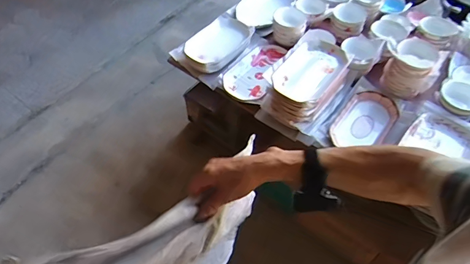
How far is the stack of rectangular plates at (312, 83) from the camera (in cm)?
120.1
